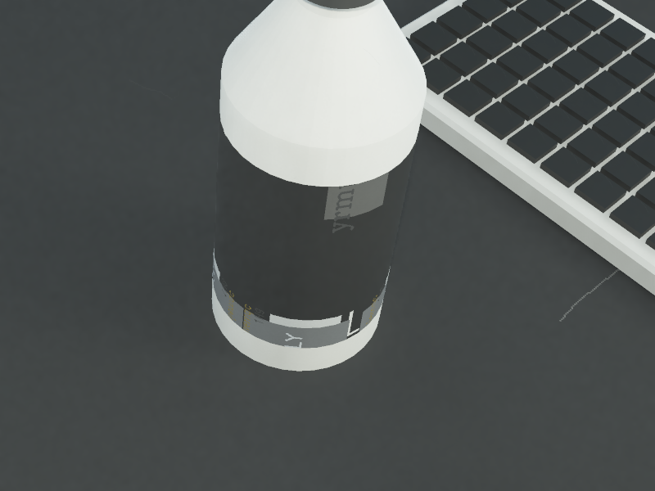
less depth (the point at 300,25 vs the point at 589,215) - The point at 300,25.
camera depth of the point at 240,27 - 60.9cm.
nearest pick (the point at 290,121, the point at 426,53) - The point at 290,121.
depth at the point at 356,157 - 39.4cm.
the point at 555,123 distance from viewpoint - 56.0cm.
